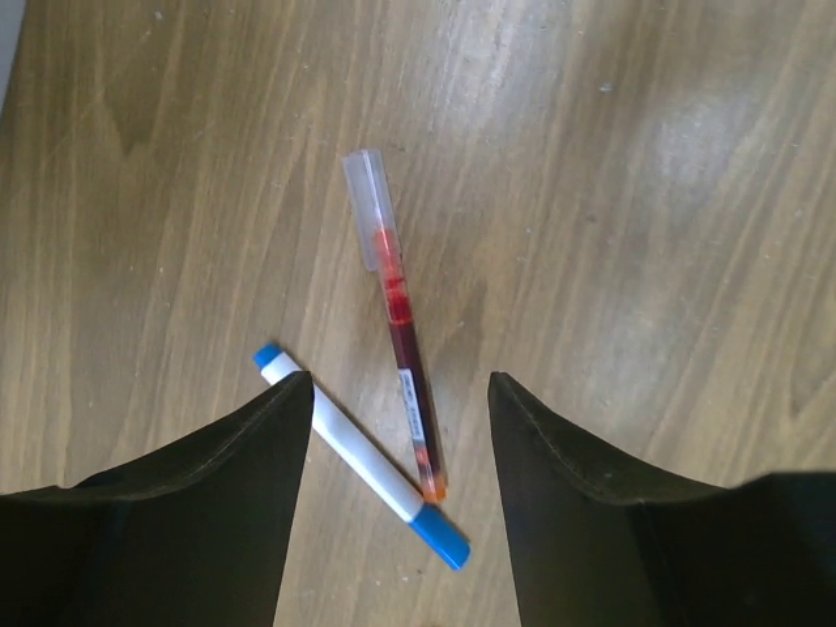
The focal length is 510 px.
**Question:** For a loop over y counting down from height-1 in top-left-origin pixel coordinates, which is reached first, the blue-tipped white pen located at (332,423) or the red pen located at (363,163)?
A. the red pen B. the blue-tipped white pen
**Answer:** B. the blue-tipped white pen

**Question:** If you convert top-origin pixel y to y-up coordinates using y' = height - y, which has the smaller y', the blue-tipped white pen located at (332,423) or the red pen located at (363,163)?
A. the red pen B. the blue-tipped white pen
**Answer:** B. the blue-tipped white pen

